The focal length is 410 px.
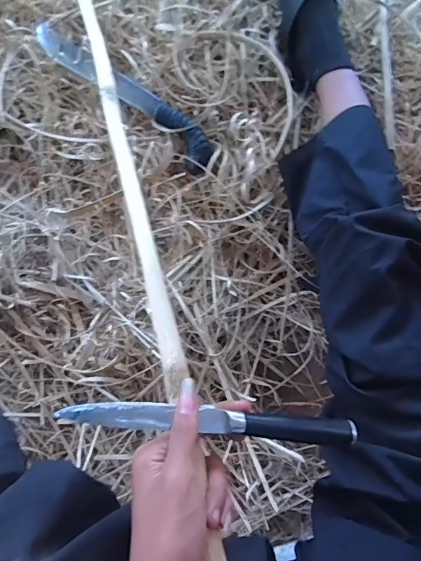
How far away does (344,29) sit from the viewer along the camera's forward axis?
70.7 cm

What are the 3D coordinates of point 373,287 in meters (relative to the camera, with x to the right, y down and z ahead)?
(0.177, 0.008, 0.449)

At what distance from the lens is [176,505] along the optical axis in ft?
0.841

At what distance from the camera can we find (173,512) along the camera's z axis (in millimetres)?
255

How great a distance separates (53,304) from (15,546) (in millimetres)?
465

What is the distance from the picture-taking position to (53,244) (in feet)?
2.224

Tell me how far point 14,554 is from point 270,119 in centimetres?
67.1

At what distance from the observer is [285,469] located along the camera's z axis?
2.033 feet

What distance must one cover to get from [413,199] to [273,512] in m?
0.521

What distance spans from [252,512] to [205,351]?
239mm

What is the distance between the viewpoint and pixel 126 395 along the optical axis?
628 millimetres

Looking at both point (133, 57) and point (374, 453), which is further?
point (133, 57)

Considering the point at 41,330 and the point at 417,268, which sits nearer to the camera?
the point at 417,268

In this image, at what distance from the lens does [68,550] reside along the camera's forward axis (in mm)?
257

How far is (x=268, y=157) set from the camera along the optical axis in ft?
2.078

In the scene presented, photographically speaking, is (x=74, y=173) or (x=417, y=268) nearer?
(x=417, y=268)

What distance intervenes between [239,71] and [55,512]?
67.4 cm

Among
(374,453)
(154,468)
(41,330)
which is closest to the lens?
(154,468)

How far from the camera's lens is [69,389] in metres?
0.664

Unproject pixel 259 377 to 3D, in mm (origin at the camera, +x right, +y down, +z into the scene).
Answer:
(78, 155, 662)

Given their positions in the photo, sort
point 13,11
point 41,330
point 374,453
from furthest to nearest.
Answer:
point 13,11 → point 41,330 → point 374,453

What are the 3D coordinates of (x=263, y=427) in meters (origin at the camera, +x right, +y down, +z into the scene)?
(0.041, 0.114, 0.319)

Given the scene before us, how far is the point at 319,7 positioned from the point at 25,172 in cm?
55.3
